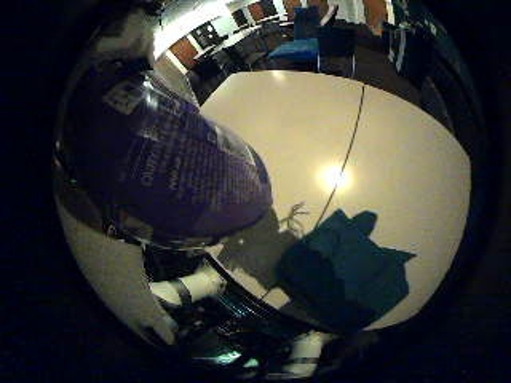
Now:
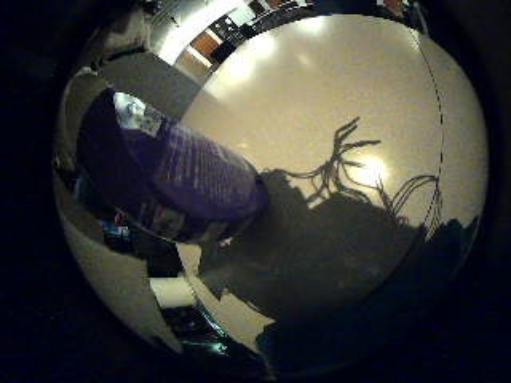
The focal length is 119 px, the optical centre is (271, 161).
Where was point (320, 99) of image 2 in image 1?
[289, 162]
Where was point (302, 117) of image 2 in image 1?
[281, 170]
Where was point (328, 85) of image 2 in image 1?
[293, 155]
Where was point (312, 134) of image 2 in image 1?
[285, 178]
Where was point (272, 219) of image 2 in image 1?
[272, 210]
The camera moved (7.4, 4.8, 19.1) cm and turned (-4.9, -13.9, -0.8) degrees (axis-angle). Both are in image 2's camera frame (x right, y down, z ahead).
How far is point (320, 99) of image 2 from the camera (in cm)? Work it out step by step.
Same point in image 1: (289, 162)
Lens distortion: too large to triangulate
Estimated depth ≈ 12.0 cm
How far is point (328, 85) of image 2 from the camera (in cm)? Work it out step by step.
Same point in image 1: (293, 155)
Lens distortion: too large to triangulate
Estimated depth ≈ 12.0 cm
